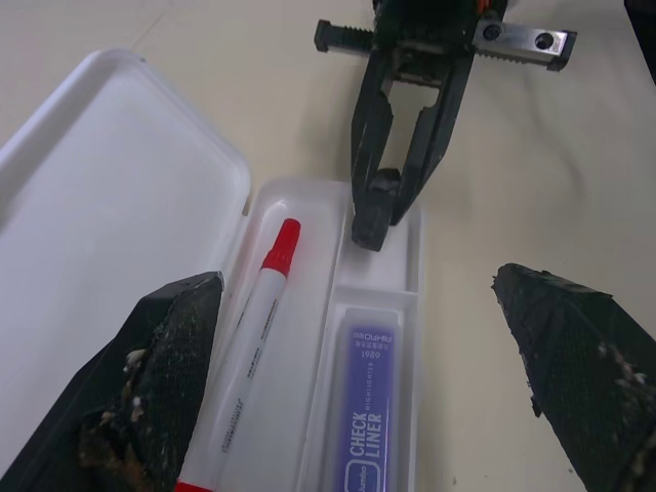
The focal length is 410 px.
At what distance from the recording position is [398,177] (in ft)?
0.587

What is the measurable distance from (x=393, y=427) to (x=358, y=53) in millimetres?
162

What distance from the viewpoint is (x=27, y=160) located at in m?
0.130

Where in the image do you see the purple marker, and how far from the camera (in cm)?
(364, 411), 15.8 cm

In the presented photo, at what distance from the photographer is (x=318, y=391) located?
0.164 metres

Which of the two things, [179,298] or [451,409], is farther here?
[451,409]

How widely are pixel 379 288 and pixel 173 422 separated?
0.128m

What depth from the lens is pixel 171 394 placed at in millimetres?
70

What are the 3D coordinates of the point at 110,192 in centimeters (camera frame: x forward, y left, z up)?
(15.2, 8.2, 2.1)

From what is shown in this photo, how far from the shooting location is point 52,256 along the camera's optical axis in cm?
13.1

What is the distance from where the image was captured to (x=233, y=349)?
16.8cm

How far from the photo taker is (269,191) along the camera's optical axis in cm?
22.1

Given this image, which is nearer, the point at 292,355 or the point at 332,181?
the point at 292,355

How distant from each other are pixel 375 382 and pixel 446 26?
0.478ft

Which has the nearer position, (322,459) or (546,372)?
(546,372)

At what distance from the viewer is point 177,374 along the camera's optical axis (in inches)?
2.85

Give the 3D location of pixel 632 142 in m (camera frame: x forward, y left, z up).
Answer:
(0.244, -0.184, 0.064)

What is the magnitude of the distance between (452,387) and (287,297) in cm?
8.1
